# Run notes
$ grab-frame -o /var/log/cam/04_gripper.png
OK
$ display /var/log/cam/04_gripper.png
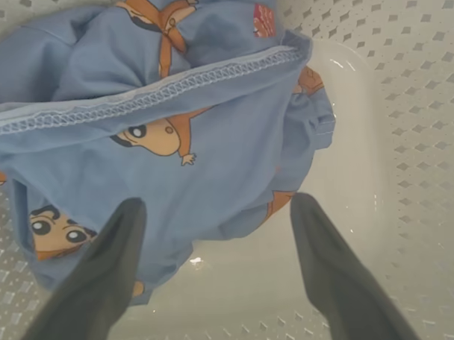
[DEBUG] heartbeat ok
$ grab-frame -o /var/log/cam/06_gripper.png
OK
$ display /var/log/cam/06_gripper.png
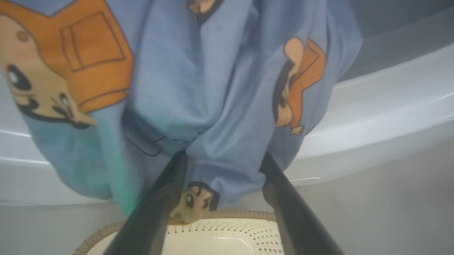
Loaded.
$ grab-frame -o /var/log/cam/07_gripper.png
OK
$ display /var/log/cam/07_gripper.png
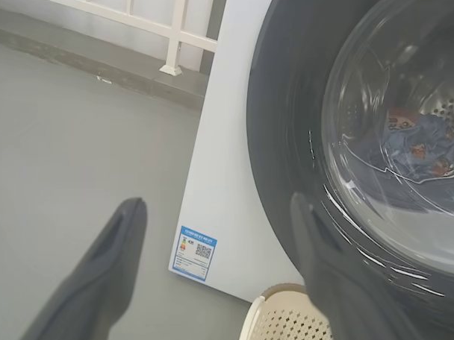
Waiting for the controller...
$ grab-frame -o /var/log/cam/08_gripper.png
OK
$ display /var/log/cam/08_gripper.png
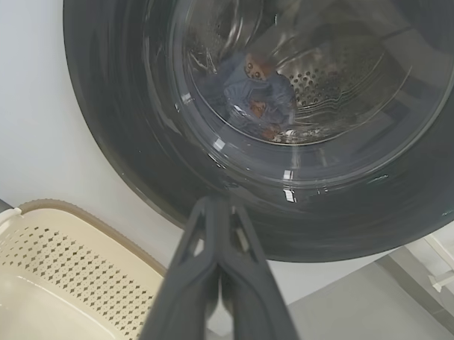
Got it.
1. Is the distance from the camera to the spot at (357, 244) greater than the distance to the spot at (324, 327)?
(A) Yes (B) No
B
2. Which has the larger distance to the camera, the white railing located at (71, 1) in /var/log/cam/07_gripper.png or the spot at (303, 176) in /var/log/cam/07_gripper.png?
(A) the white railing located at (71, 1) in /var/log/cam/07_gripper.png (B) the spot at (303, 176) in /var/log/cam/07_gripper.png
A
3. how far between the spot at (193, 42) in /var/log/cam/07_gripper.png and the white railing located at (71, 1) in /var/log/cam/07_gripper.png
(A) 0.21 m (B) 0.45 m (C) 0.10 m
B
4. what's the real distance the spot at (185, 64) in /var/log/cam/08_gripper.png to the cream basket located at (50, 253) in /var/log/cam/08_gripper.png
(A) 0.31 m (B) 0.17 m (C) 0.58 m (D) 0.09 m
A
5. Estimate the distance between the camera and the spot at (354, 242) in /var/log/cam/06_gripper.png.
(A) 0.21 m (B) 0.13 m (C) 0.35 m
C
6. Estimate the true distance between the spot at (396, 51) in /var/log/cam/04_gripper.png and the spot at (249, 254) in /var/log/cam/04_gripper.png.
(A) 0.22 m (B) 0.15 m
B
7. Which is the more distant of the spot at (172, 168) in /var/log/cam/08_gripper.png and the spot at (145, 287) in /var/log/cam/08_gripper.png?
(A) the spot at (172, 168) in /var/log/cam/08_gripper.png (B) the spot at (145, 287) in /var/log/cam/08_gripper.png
B
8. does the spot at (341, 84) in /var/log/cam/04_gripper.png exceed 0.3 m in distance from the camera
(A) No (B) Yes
A
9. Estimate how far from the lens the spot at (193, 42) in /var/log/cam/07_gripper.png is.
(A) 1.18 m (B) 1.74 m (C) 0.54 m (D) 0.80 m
A
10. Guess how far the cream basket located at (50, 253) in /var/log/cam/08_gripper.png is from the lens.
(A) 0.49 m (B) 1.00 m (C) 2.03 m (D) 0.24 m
A
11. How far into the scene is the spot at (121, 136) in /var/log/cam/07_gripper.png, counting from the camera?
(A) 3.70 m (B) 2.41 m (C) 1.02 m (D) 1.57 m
C
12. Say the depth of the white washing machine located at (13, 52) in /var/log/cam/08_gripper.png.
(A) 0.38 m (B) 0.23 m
A
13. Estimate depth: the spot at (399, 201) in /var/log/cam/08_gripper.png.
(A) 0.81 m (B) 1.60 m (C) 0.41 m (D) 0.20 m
C
